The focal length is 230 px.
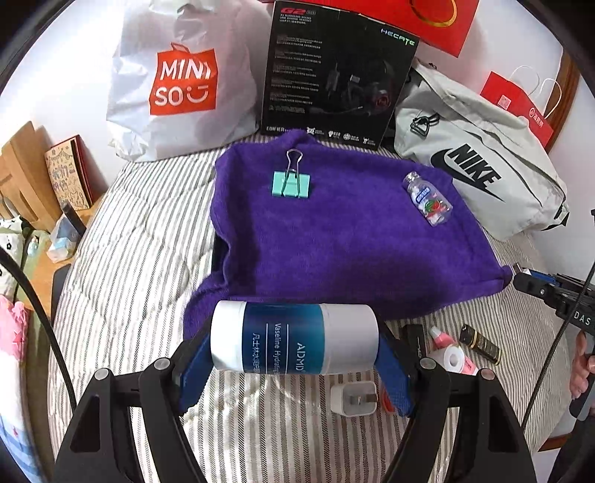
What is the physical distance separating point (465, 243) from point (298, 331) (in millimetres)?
297

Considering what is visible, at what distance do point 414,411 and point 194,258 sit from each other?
0.693 ft

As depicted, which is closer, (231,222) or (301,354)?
(301,354)

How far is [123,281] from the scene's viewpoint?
0.182 meters

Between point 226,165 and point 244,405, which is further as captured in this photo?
point 226,165

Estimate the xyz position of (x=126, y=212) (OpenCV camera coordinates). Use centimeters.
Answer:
(-21.2, -5.8, 22.7)

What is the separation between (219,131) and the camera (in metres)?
0.274

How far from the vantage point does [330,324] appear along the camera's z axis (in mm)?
95

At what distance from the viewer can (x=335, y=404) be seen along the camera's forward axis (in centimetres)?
14.3

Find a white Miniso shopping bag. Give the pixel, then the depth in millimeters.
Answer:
(179, 82), 176 millimeters

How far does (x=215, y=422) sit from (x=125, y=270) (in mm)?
171

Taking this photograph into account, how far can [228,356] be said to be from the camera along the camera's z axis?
0.089m

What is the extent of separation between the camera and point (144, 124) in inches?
8.44

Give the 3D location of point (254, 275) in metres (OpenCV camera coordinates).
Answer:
(-0.035, 0.015, 0.199)

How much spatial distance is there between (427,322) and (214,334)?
8.09 inches

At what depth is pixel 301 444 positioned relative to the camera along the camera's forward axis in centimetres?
13.1

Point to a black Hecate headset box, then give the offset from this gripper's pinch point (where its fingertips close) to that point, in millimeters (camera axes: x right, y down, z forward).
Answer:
(335, 74), offset (59, -300, 116)

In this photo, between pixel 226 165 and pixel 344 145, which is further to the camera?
pixel 344 145

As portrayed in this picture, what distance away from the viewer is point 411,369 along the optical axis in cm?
6.9

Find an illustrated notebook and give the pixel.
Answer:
(69, 173)

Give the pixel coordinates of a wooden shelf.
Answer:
(22, 167)

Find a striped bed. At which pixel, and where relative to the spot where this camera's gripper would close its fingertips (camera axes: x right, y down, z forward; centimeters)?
(141,260), offset (-15.7, -3.2, 6.7)
